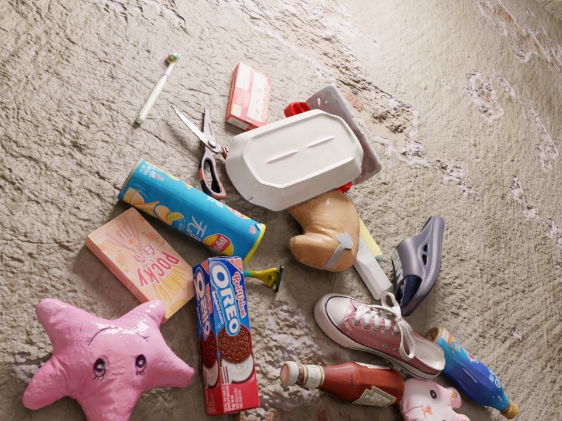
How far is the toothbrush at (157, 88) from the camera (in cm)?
93.8
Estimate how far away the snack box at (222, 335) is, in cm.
73.4
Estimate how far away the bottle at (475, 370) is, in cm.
97.8
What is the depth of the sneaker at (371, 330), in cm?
88.7
